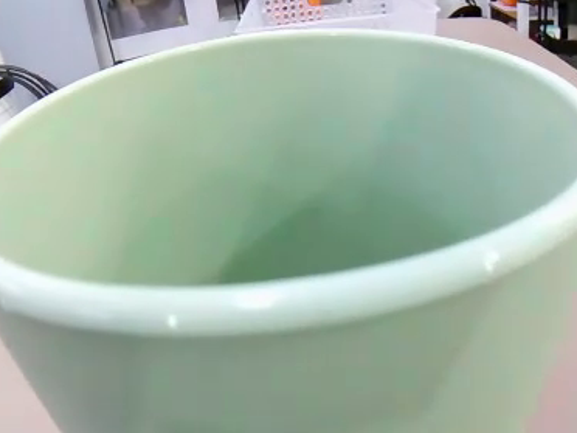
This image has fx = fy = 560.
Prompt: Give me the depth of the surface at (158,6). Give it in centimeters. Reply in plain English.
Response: About 382 centimetres.

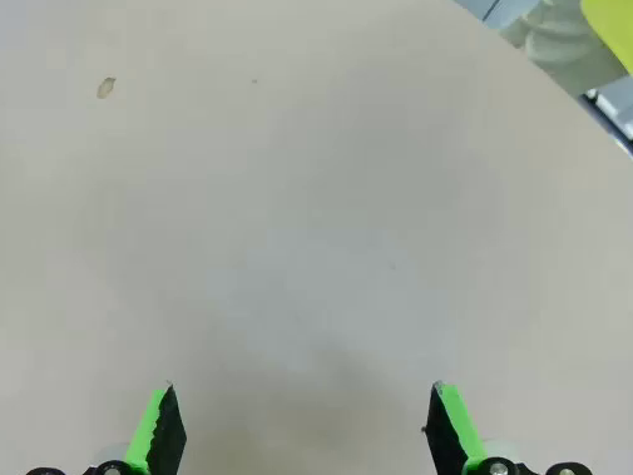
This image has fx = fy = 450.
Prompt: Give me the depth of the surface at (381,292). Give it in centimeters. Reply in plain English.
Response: About 26 centimetres.

